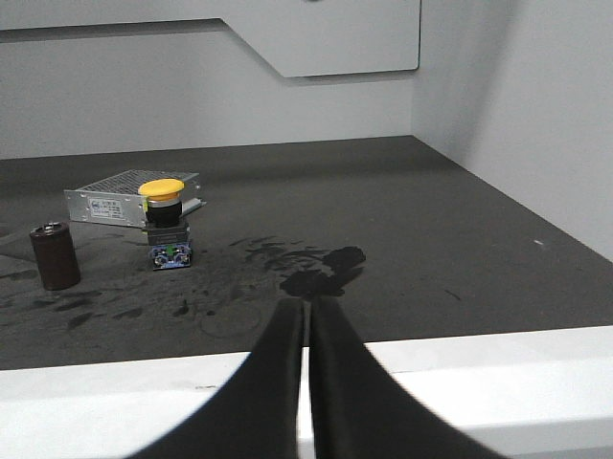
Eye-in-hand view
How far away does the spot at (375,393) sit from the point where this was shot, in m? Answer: About 0.076 meters
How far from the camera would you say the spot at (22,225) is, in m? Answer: About 0.570 meters
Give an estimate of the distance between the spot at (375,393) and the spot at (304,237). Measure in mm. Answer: About 411 millimeters
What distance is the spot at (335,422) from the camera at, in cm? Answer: About 6.8 centimeters
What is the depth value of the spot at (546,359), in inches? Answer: About 9.7 inches
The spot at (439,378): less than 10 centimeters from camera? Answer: No
